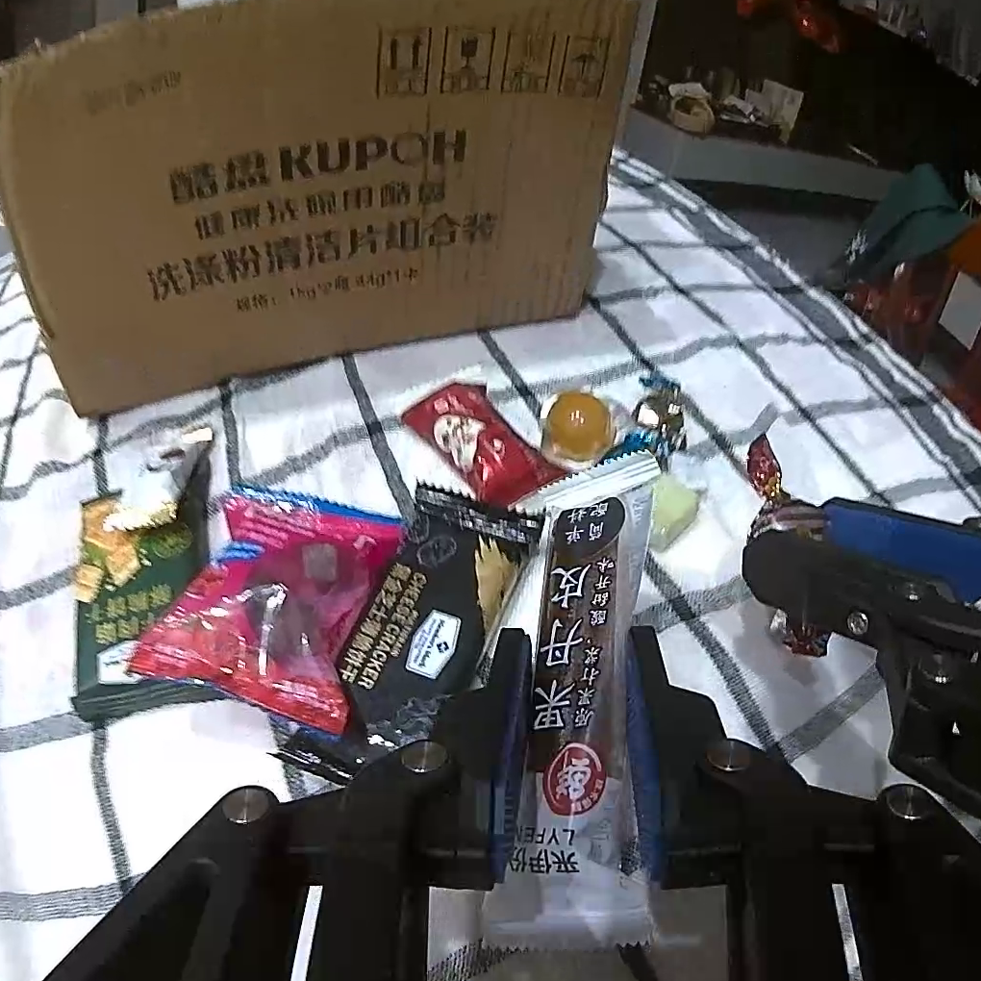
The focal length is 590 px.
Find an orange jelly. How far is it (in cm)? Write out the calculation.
Pixel: (576, 423)
Edges: (541, 429), (616, 429)
Size in pixels = 616 - 541 = 75 px
Real size ≈ 2.6 cm
Depth = focal length · real size / size in pixels = 590 · 2.6 / 75 = 20.5 cm
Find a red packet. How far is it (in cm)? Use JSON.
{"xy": [477, 437], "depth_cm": 18.6}
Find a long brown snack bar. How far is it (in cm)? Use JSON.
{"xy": [587, 554], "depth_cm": 12.9}
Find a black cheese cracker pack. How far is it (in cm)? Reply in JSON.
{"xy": [439, 612], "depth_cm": 15.3}
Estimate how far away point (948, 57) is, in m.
2.15
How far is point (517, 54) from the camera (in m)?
0.16
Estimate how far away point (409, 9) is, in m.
0.13
